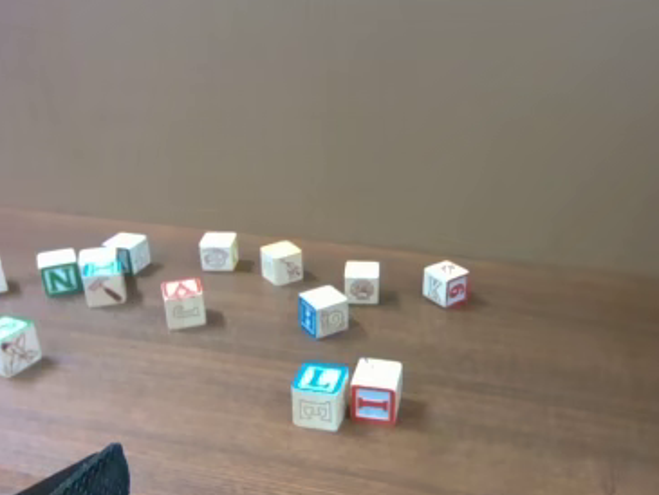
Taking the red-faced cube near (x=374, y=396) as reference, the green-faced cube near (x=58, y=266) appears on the left side in the photo.
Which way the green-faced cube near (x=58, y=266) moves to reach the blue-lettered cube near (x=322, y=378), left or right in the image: right.
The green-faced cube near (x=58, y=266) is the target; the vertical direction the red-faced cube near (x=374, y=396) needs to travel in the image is up.
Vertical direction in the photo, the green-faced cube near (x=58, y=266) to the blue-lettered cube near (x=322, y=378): down.
